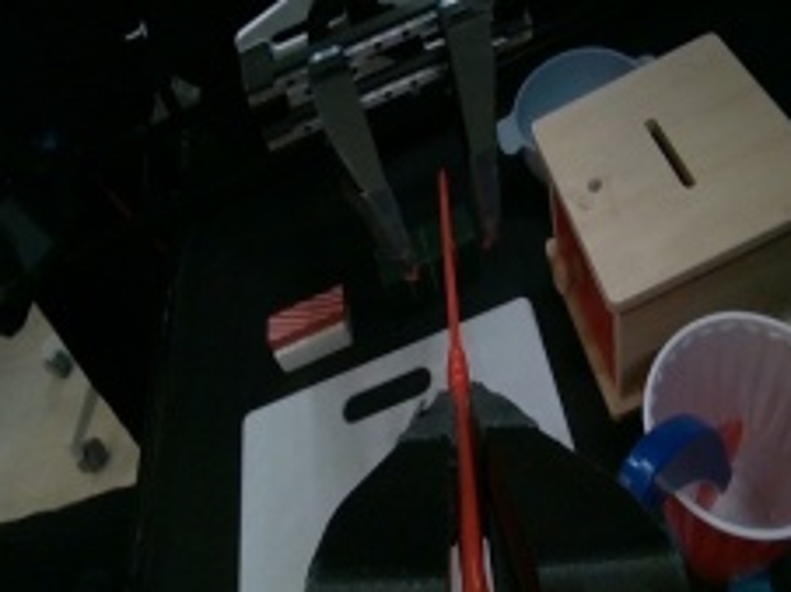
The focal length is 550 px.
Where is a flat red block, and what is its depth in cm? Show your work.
Location: (309, 327)
Endpoints: (270, 348), (344, 316)
Span in the image = √((344 − 270)² + (348 − 316)²) = 81 px
Real span ≈ 7.4 cm
Distance = focal length × real span / span in the image = 550 × 7.4 / 81 = 50.2 cm
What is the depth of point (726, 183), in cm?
35.1
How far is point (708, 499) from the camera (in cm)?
32.4
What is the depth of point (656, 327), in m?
0.365
